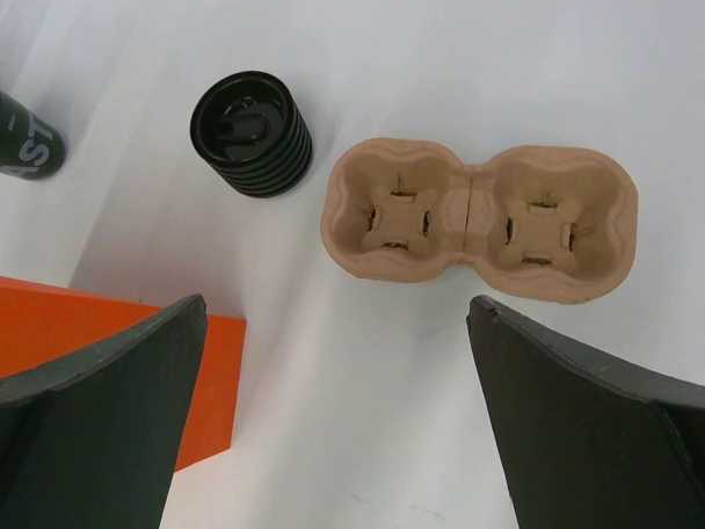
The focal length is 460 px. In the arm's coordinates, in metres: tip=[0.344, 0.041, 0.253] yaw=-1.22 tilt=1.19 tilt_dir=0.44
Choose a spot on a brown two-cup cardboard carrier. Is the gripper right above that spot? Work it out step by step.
Brown two-cup cardboard carrier: pixel (540, 218)
Where the gripper would land: (403, 353)
Error right in the image ≈ 0.111 m
Error up in the image ≈ 0.097 m
Image right, in the arm's axes = (cos(yaw), sin(yaw)) = (cos(-1.22), sin(-1.22)) = (0.344, -0.939)
Image up, in the arm's axes = (-sin(yaw), cos(yaw)) = (0.939, 0.344)
Move = error right × image right + error up × image up = 0.111 × (0.344, -0.939) + 0.097 × (0.939, 0.344) = (0.129, -0.071) m
New position = tip + move = (0.344, 0.041) + (0.129, -0.071) = (0.473, -0.030) m
Length of the move = √(0.129² + (-0.071)²) = 0.147 m
Lined up (within 0.02 m)? 0.147 ≥ 0.02, so no
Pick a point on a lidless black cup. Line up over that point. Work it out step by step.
Lidless black cup: pixel (7, 140)
Where the gripper would land: (403, 353)
Error right in the image ≈ -0.359 m
Error up in the image ≈ 0.200 m
Image right, in the arm's axes = (cos(yaw), sin(yaw)) = (cos(-1.22), sin(-1.22)) = (0.344, -0.939)
Image up, in the arm's axes = (-sin(yaw), cos(yaw)) = (0.939, 0.344)
Move = error right × image right + error up × image up = -0.359 × (0.344, -0.939) + 0.200 × (0.939, 0.344) = (0.064, 0.406) m
New position = tip + move = (0.344, 0.041) + (0.064, 0.406) = (0.408, 0.447) m
Length of the move = √(0.064² + 0.406²) = 0.411 m
Lined up to begin with (within 0.02 m)? 0.411 ≥ 0.02, so no
